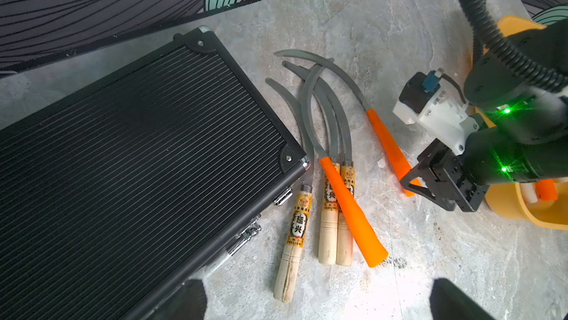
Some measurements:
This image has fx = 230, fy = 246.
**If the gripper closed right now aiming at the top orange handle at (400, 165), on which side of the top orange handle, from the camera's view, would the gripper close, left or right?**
left

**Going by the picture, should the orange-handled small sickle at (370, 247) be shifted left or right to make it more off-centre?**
right

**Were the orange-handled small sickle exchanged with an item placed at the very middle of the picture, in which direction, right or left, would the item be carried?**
right

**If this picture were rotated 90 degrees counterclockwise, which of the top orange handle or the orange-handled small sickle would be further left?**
the top orange handle

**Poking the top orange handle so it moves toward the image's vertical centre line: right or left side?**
right

